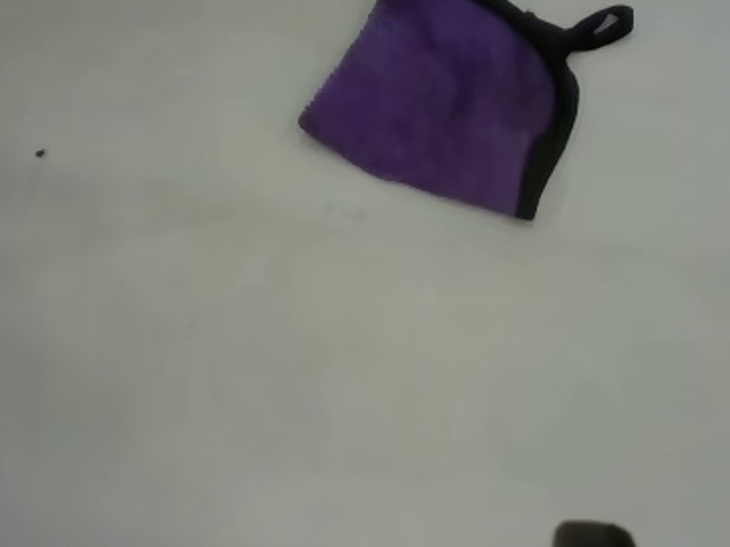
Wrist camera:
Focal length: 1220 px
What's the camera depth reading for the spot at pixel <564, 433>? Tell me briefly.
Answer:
Maybe 0.506 metres.
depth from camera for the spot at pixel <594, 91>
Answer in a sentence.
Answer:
The depth is 0.597 metres.
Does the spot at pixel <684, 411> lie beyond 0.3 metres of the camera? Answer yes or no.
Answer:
Yes
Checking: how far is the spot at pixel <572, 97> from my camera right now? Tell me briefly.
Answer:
0.590 metres from the camera.
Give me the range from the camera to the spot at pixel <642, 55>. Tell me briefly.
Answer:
Somewhere near 0.609 metres.
